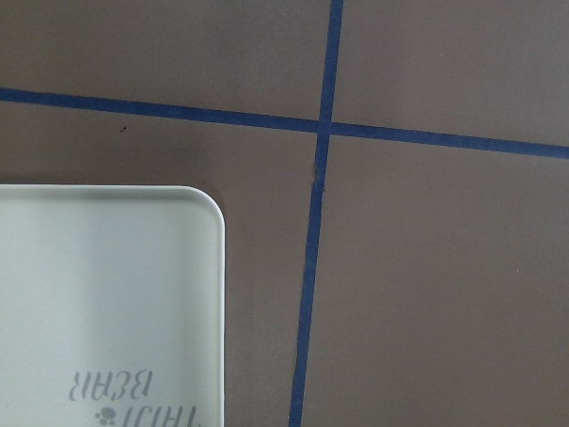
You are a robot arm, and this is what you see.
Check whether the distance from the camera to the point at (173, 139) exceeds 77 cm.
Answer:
nope
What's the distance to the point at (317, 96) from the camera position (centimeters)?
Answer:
34.9 cm
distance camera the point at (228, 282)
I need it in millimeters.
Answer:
352 mm
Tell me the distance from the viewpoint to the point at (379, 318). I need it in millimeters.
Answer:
361 mm
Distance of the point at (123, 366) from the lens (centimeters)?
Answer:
34.9 cm
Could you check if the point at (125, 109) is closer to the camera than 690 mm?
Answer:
yep
